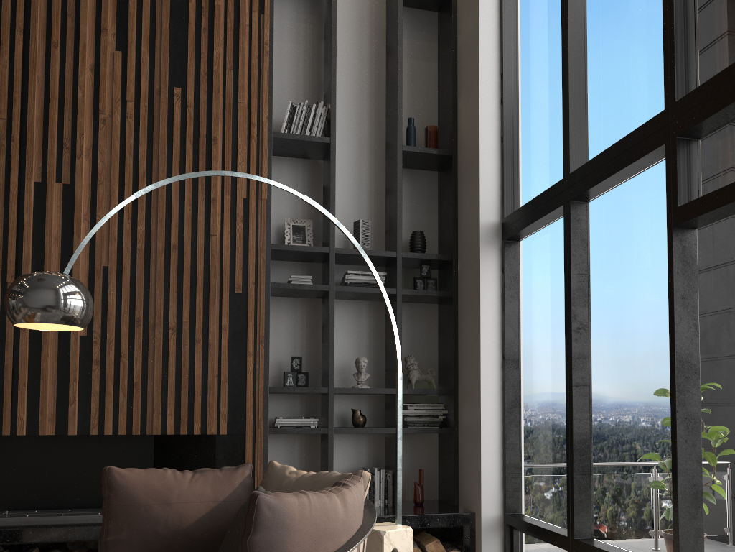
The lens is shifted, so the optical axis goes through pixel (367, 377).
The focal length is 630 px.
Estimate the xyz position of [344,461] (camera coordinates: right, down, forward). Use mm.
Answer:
(-175, 646, 4872)

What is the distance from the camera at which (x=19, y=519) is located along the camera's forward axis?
3.96 metres

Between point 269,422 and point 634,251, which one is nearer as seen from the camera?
point 634,251

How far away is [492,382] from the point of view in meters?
4.36

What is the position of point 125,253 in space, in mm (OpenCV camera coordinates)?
(-1575, -815, 4098)

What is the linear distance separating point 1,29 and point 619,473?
4.61m

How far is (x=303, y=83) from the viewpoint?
4.95m

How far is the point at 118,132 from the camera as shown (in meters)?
4.12

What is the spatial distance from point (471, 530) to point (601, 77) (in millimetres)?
2922

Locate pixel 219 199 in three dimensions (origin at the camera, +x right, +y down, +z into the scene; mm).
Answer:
(-1005, -1212, 4261)

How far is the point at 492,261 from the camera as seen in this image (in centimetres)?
441

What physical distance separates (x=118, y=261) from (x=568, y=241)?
2819mm

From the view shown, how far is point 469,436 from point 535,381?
2.22 feet

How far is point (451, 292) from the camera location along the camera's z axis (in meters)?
4.78

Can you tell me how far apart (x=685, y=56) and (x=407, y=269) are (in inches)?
102

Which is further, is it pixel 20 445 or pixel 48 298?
pixel 20 445

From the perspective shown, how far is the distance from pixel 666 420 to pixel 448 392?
6.50 ft

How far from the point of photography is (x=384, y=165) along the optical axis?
5065 mm

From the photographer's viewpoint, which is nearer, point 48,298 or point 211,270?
point 48,298

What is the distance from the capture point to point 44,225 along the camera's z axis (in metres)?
4.01

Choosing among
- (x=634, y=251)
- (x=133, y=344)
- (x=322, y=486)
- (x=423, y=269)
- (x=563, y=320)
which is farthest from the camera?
(x=423, y=269)

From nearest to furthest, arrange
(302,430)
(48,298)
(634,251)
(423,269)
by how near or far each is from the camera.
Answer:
(48,298) → (634,251) → (302,430) → (423,269)

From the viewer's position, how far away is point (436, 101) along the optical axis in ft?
17.0
